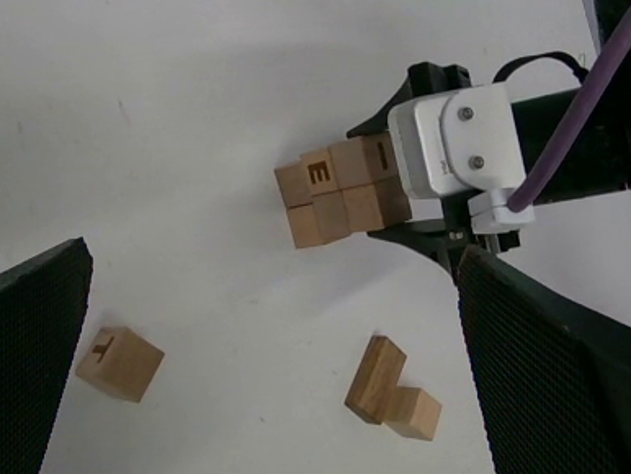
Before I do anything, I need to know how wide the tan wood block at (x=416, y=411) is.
4.1cm

